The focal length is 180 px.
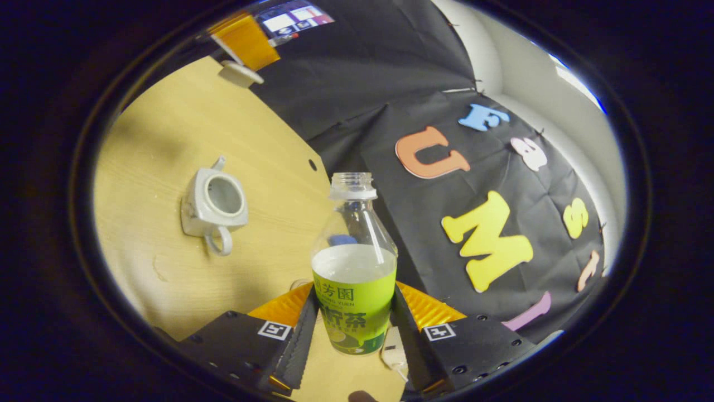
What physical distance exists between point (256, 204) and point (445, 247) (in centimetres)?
51.0

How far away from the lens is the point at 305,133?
0.78 meters

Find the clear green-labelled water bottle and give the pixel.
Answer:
(356, 268)

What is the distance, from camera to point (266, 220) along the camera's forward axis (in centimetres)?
26.3

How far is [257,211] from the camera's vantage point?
0.26m

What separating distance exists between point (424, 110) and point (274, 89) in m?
0.80

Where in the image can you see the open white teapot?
[214, 205]

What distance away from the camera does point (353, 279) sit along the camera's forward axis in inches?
3.52

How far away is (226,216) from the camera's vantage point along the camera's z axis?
0.10 meters

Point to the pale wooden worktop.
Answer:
(167, 139)

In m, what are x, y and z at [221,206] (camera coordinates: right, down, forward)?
(-0.110, 0.001, 0.113)

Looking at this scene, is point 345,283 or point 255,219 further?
point 255,219

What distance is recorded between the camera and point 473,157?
617 millimetres

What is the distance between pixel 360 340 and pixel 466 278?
1.552ft

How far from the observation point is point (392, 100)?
0.79m

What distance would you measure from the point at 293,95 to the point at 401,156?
60.5 cm

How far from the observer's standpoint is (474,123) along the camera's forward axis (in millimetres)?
719

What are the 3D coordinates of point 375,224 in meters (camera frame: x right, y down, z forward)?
(0.010, 0.012, 0.104)

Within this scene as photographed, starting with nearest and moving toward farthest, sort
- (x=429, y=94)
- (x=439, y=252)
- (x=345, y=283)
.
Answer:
(x=345, y=283), (x=439, y=252), (x=429, y=94)

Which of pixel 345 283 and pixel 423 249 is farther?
pixel 423 249
